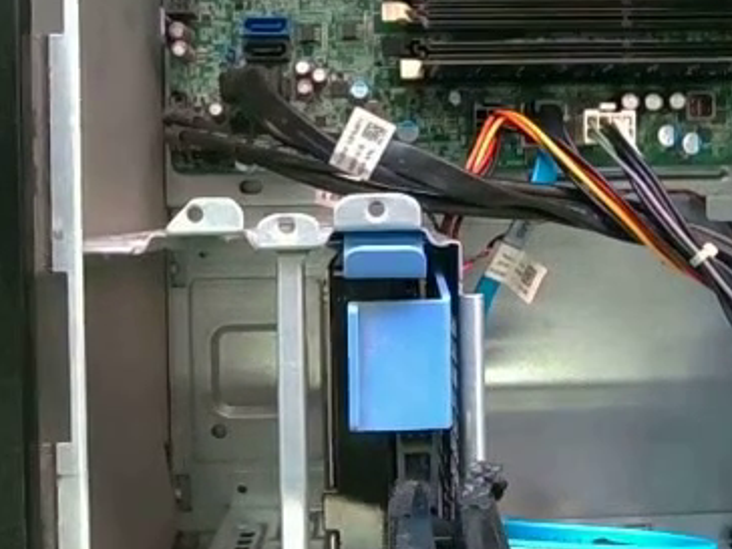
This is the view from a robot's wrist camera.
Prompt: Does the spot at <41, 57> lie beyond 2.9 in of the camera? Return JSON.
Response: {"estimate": true}

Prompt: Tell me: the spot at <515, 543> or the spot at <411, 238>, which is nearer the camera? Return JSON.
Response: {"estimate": "spot at <411, 238>"}

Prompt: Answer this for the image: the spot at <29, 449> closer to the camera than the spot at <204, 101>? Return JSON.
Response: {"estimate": true}

